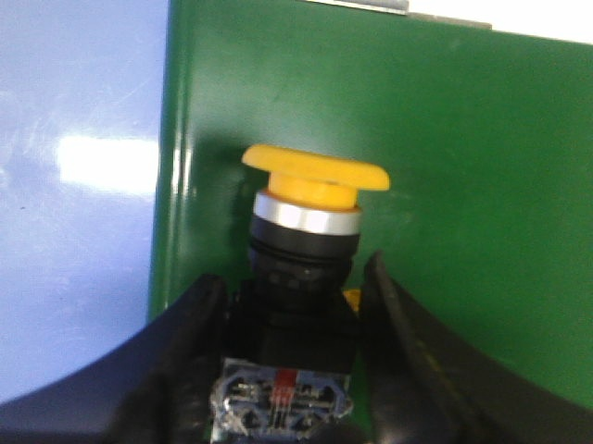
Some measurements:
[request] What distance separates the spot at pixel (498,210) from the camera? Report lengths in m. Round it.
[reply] 0.16 metres
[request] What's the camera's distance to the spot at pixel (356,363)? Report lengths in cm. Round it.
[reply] 15 centimetres
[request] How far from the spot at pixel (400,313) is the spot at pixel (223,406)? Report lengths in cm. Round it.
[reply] 5 centimetres
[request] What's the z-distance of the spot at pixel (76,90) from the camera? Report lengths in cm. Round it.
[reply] 17 centimetres
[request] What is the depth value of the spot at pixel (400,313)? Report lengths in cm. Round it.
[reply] 10 centimetres
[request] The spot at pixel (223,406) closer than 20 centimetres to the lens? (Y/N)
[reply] Y
